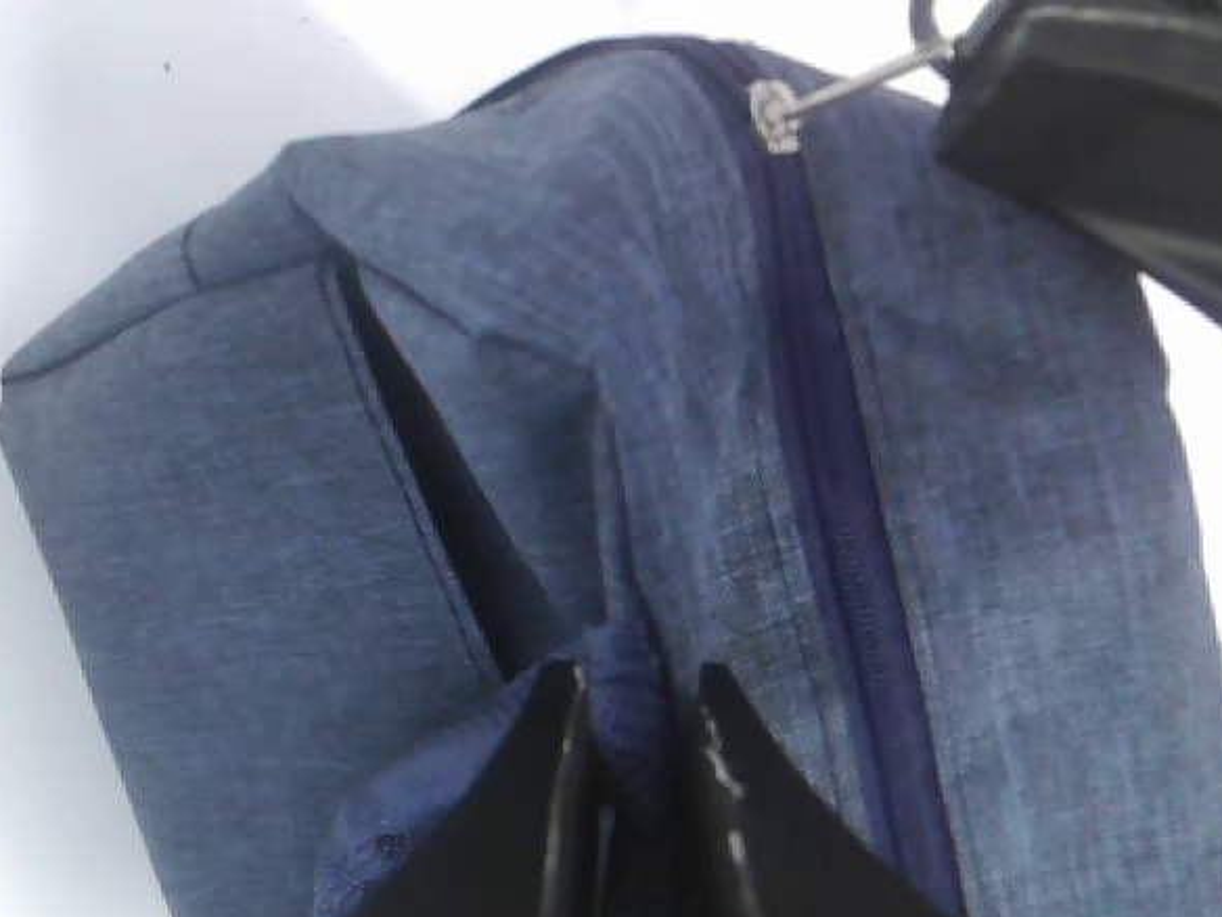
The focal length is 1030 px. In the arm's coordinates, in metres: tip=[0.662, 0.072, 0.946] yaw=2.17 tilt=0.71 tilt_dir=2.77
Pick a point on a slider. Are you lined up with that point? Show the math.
Slider: at (777, 112)
Spot straight below the gripper: (224, 606)
Offset right in the image: about 0.021 m
Offset up in the image: about 0.081 m
Image right, in the arm's axes = (cos(yaw), sin(yaw)) = (cos(2.17), sin(2.17)) = (-0.564, 0.826)
Image up, in the arm's axes = (-sin(yaw), cos(yaw)) = (-0.826, -0.564)
Move = offset right * image right + offset up * image up = 0.021 * (-0.564, 0.826) + 0.081 * (-0.826, -0.564) = (-0.079, -0.028) m
Target = tip + move = (0.662, 0.072) + (-0.079, -0.028) = (0.583, 0.044) m
Distance to move = sqrt((-0.079)^2 + (-0.028)^2) = 0.084 m
Lined up (within 0.02 m)? 0.084 >= 0.02, so no
